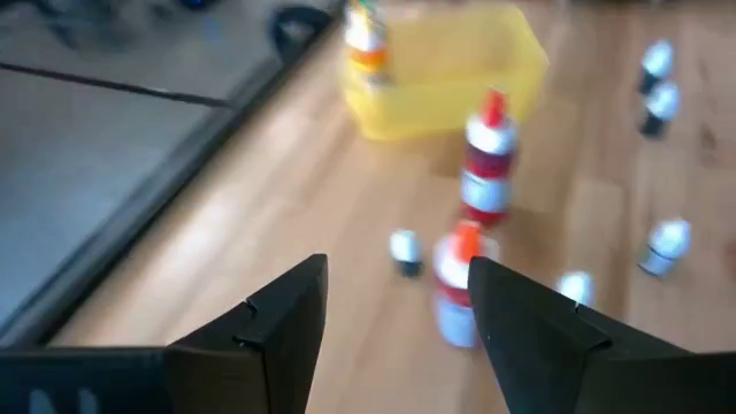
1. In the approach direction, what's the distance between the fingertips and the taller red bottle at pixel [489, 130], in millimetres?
Roughly 153 mm ahead of the tips.
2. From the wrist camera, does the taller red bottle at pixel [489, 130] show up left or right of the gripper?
Going by the photo, right.
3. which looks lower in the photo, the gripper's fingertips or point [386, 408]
Point [386, 408] is lower in the photo.
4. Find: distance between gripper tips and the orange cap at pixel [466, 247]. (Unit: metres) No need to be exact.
That's about 0.08 m.
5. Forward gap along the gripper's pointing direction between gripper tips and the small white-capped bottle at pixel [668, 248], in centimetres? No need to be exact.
12 cm ahead.
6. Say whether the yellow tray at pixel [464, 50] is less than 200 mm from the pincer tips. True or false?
False
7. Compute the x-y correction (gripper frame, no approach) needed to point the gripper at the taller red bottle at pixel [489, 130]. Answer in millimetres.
The in-plane displacement from the gripper axis to the taller red bottle at pixel [489, 130] amounts to 68 mm to the right and 22 mm up.
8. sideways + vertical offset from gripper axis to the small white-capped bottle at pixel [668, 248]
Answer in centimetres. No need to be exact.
Shift 18 cm to the right and 5 cm down.
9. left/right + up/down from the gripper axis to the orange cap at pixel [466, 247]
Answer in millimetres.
The in-plane displacement from the gripper axis to the orange cap at pixel [466, 247] amounts to 37 mm to the right and 24 mm down.
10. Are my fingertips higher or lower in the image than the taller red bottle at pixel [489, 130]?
In the image, the fingertips appear lower than the taller red bottle at pixel [489, 130].
